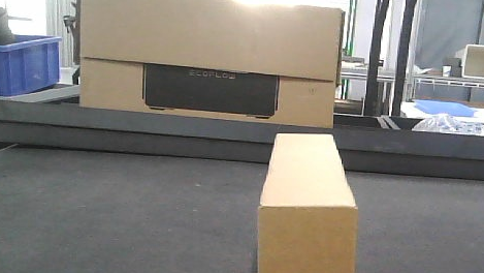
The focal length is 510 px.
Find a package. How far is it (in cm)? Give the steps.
Pixel: (163, 51)
Endpoints: (81, 44), (339, 67)
Size in pixels = sqrt((339 - 81)^2 + (67 - 44)^2) = 259 px
Real size ≈ 47.7 cm
Distance from the camera = focal length * real size / size in pixels = 510 * 47.7 / 259 = 93.9 cm
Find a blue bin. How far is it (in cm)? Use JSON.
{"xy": [26, 63], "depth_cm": 169.8}
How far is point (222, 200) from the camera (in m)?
0.754
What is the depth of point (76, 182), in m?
0.776
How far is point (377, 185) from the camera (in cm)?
90.3
